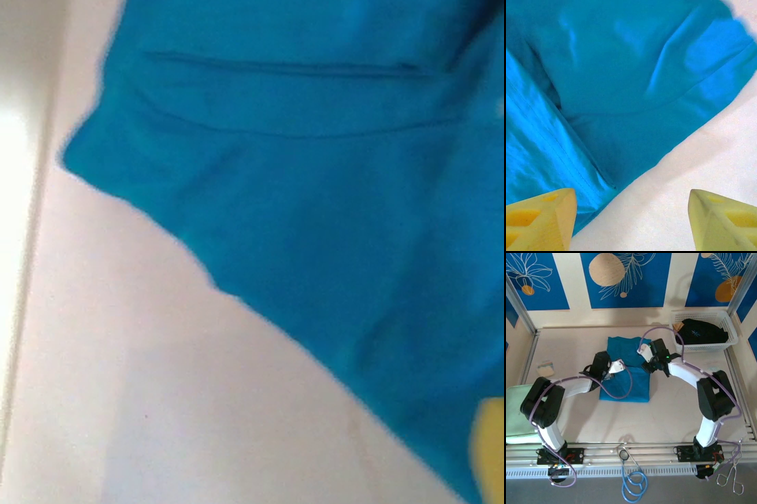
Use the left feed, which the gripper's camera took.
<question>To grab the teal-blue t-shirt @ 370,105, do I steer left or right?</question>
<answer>right</answer>
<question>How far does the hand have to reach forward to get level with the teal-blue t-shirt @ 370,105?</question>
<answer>0.095 m</answer>
